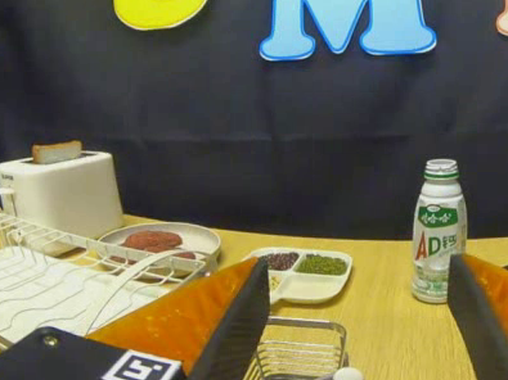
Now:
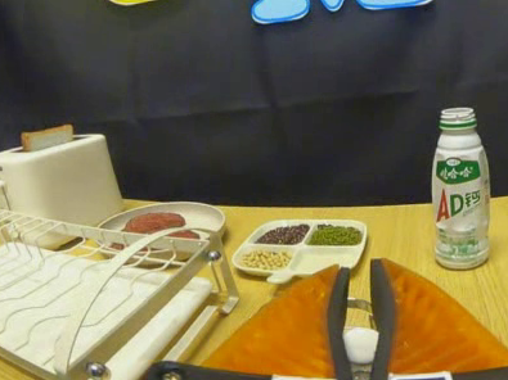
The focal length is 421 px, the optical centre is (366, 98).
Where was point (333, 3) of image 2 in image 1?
[338, 45]
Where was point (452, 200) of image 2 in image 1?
[430, 242]
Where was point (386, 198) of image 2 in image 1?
[373, 234]
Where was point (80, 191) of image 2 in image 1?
[84, 205]
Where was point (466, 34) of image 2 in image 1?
[462, 83]
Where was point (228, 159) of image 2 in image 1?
[226, 186]
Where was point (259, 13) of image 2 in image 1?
[266, 50]
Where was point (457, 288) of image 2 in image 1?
[426, 323]
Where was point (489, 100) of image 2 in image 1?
[478, 149]
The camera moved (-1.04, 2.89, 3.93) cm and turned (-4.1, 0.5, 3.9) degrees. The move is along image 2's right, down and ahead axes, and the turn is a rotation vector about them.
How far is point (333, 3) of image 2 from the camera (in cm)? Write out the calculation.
In image 1: (338, 45)
Lens distortion: too large to triangulate
Depth ≈ 73.7 cm
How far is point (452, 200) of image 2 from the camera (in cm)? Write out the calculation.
In image 1: (430, 242)
Lens distortion: too large to triangulate
Depth ≈ 40.2 cm
